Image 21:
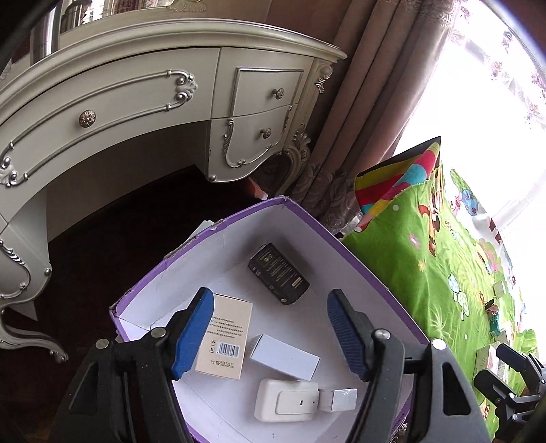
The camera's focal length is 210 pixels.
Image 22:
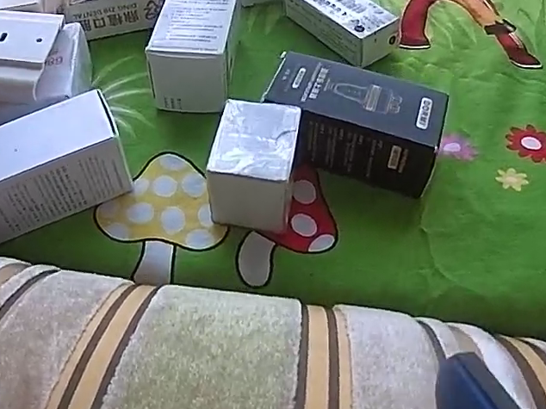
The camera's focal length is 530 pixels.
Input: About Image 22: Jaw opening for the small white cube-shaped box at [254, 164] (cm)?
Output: 3.4
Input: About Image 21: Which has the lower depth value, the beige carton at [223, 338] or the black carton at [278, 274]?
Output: beige carton
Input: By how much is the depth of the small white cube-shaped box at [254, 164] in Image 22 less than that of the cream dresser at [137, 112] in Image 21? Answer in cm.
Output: 3.2
